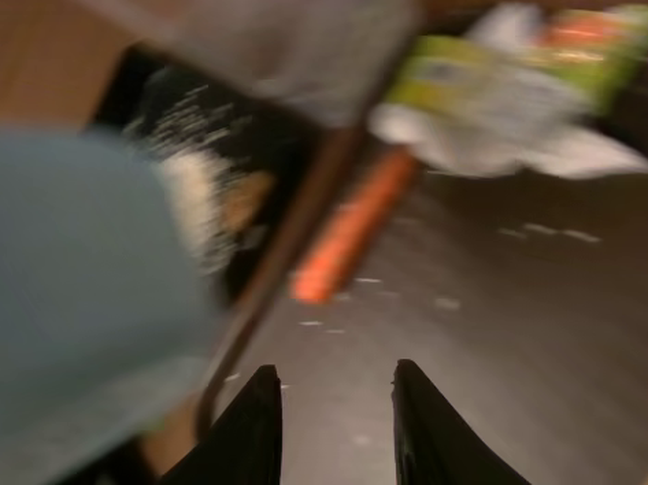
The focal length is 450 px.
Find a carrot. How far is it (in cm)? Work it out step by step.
Location: (356, 218)
Opposite edges: (302, 300), (405, 148)
Size in the image = √((405 − 302)² + (300 − 148)²) = 184 px
Real size ≈ 13.1 cm
Depth = focal length × real size / size in the image = 450 × 13.1 / 184 = 32.0 cm
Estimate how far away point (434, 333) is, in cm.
29.4
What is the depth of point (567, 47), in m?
0.264
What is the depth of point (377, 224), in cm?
32.3
